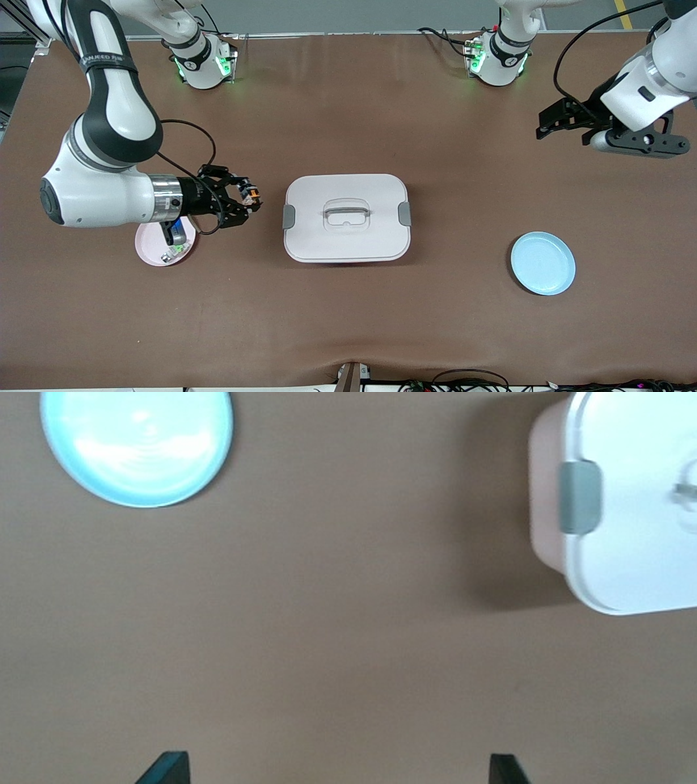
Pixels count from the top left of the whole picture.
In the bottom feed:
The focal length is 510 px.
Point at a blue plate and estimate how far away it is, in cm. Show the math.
Position in the image: (138, 413)
Opposite edges: (41, 413), (233, 413)
Span in the image = 233 - 41 = 192 px
Physical span: about 19.1 cm
Distance from the camera = focal length * physical span / span in the image = 510 * 19.1 / 192 = 50.7 cm
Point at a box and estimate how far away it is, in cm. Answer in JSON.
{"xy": [681, 482], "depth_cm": 46.7}
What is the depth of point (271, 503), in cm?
57.3
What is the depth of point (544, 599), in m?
0.641
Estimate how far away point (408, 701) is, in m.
0.648
